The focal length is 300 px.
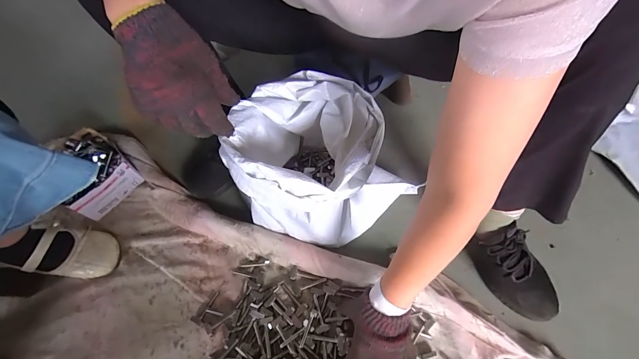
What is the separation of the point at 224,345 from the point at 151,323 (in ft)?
0.474

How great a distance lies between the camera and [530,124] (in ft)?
0.832

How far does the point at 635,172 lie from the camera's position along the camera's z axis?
2.082 ft

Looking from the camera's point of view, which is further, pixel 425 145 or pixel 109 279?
pixel 425 145

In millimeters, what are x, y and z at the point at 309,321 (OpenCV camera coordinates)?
(-17, 240, 513)

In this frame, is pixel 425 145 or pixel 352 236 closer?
pixel 352 236

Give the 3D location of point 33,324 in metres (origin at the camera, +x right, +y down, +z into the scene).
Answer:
(-0.518, 0.264, 0.550)

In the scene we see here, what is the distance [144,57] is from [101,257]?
0.458 m

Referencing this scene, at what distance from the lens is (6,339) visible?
1.757ft

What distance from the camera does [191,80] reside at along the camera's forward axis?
0.988 ft

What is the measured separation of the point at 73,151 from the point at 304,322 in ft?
1.928

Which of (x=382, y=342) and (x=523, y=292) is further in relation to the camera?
(x=523, y=292)

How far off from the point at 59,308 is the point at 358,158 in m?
0.615

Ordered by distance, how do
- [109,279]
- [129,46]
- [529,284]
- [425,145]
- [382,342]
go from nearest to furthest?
[129,46]
[382,342]
[529,284]
[109,279]
[425,145]

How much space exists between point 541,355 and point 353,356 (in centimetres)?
29.5

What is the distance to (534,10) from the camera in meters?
0.184

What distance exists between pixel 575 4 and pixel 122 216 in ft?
2.477

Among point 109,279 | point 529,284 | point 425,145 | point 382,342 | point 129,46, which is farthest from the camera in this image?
point 425,145

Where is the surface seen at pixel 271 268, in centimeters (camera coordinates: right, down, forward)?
(-9.0, 16.8, 57.3)

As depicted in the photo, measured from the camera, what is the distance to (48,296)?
1.889ft

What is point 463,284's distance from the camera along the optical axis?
53.7 cm

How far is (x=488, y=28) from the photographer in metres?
0.209

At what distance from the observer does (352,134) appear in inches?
20.27
